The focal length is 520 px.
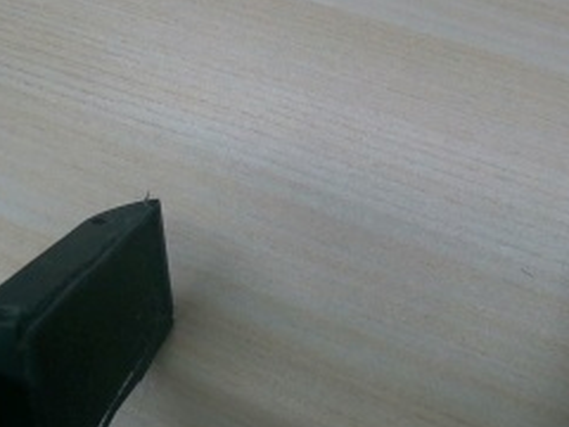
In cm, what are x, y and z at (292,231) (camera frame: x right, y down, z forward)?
(0.2, 0.4, 12.1)

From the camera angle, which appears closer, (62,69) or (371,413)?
(371,413)

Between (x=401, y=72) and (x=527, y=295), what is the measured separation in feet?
0.219

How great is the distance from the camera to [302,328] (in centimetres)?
11.3

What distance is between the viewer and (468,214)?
0.120 m

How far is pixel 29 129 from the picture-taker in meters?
0.137

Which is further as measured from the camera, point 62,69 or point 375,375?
point 62,69

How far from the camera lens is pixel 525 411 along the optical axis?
0.330 ft

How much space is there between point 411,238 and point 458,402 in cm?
3.7

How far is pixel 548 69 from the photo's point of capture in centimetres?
13.1

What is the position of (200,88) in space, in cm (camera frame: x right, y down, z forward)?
(-2.1, -3.2, 13.6)

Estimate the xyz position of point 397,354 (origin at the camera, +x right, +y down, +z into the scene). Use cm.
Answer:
(2.4, 3.0, 10.8)

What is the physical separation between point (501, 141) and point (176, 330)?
0.090 meters

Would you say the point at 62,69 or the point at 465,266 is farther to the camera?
the point at 62,69

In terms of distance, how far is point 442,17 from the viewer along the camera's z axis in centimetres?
13.9

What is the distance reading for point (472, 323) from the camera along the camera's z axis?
0.108 metres

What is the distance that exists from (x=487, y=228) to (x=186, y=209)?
2.82 inches

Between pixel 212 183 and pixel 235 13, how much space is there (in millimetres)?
51

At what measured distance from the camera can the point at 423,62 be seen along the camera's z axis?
136mm

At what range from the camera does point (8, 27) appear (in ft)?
0.490

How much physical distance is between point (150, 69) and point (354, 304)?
8.1 cm
